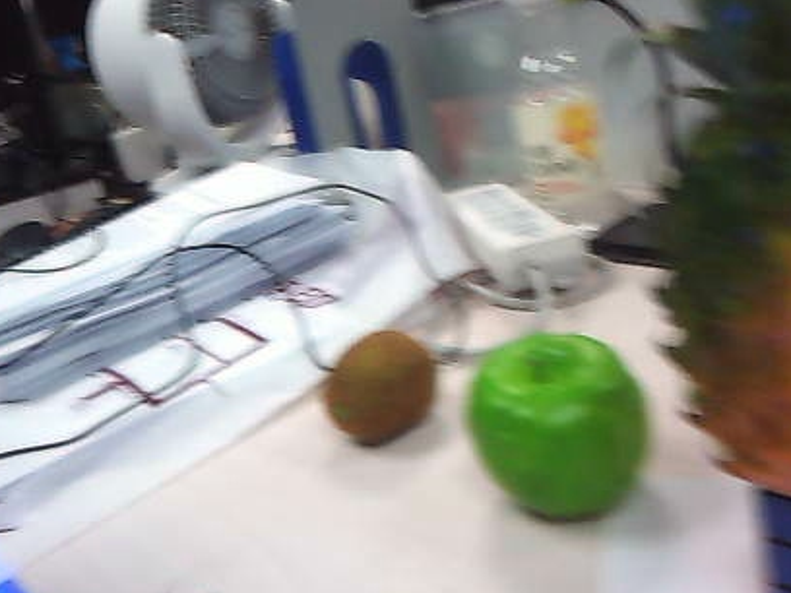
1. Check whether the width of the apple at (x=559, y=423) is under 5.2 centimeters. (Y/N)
N
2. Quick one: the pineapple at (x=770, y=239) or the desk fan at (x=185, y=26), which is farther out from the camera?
the desk fan
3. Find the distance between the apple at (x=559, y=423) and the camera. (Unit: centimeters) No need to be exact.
37 centimeters
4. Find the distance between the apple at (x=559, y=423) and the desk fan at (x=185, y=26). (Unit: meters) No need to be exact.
0.71 meters
